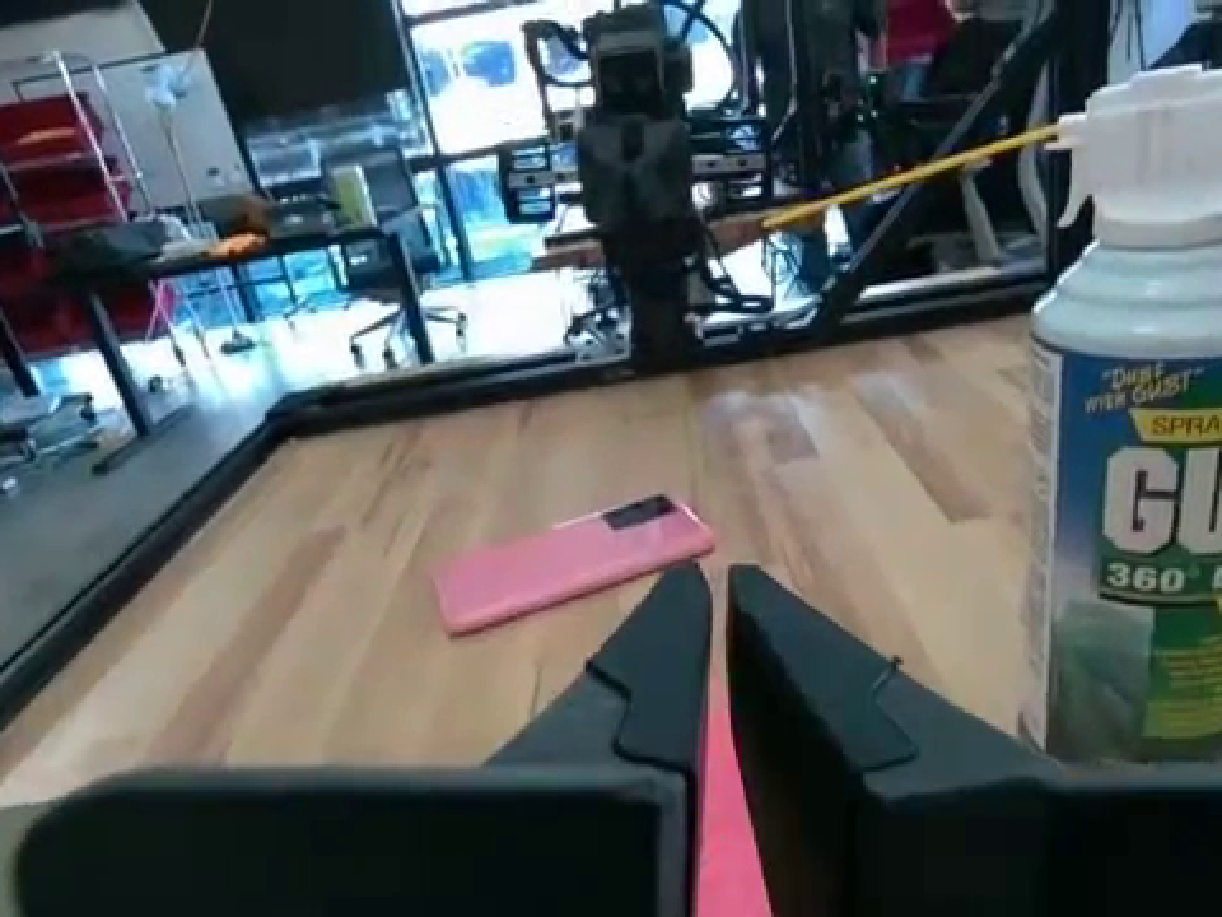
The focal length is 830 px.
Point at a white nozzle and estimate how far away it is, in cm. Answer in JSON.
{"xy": [1185, 141], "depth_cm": 19.1}
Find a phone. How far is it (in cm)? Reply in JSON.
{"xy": [614, 546], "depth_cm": 46.8}
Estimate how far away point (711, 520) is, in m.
0.48
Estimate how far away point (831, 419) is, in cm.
58.8
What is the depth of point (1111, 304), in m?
0.21
